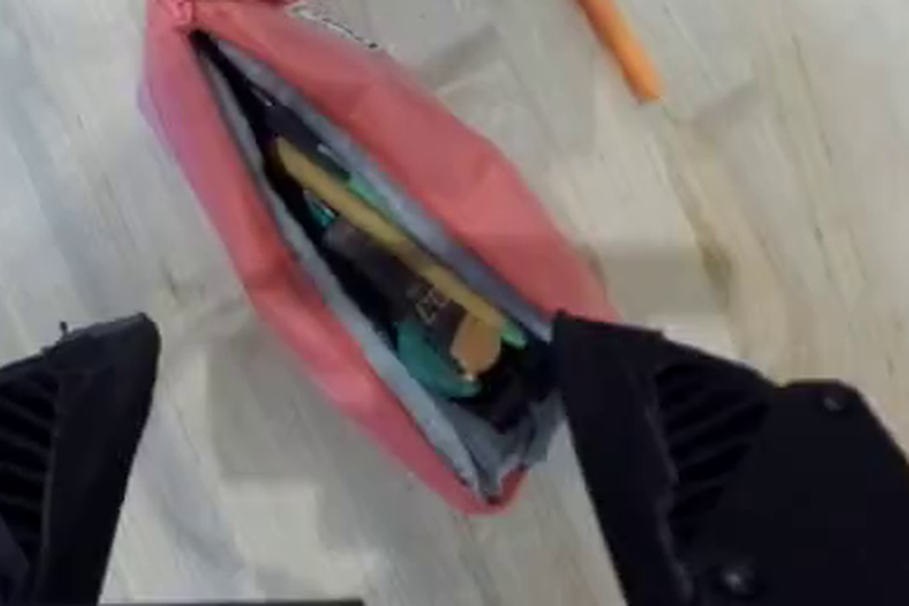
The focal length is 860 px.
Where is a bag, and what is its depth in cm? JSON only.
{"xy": [412, 271], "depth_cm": 32.9}
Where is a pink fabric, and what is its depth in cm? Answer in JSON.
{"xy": [442, 163], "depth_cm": 29.0}
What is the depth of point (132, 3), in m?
0.360
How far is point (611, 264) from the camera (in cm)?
35.8
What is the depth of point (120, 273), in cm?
37.0
